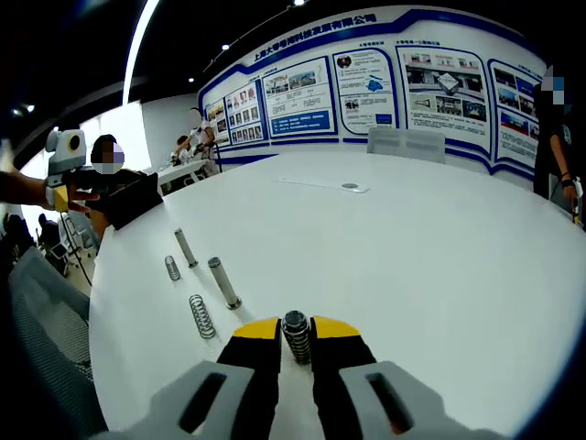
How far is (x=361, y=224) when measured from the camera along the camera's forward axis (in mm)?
290

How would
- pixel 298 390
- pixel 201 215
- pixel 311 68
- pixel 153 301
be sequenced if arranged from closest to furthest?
pixel 298 390, pixel 153 301, pixel 201 215, pixel 311 68

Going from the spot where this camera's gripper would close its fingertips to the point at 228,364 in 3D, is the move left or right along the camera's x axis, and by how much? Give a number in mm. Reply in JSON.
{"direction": "left", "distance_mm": 29}

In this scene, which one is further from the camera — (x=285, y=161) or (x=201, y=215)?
(x=285, y=161)

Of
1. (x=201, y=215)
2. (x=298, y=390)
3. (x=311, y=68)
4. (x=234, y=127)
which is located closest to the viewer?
(x=298, y=390)

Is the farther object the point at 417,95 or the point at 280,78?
the point at 280,78

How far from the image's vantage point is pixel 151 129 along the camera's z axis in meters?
3.133

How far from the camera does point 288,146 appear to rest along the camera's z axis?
8.750 feet

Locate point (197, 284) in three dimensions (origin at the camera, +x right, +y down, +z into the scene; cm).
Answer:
(-12.1, 7.1, 20.8)

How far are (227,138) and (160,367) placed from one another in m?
4.154

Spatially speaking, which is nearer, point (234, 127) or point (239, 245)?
point (239, 245)

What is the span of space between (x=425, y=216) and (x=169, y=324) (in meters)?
0.400

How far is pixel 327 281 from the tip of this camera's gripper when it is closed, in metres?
0.074

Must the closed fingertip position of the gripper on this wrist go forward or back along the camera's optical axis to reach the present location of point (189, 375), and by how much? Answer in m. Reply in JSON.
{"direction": "back", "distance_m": 0.081}

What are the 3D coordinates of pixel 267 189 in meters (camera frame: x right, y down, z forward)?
(-0.076, -0.101, 0.510)

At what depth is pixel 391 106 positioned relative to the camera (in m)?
1.534

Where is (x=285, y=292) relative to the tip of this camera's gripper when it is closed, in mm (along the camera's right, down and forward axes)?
(-15, 5, 62)

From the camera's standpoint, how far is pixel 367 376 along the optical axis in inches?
1.84

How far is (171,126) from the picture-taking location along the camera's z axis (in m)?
3.483

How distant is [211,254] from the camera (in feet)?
0.870

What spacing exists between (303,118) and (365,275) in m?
2.565

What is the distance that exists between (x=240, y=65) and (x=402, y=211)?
3727 mm

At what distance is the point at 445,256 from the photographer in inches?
7.55

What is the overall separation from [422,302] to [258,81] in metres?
3.350

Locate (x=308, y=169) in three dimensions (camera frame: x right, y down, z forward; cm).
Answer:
(4.3, -20.7, 67.2)

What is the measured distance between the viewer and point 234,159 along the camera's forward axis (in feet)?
12.054

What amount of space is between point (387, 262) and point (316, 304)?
100 millimetres
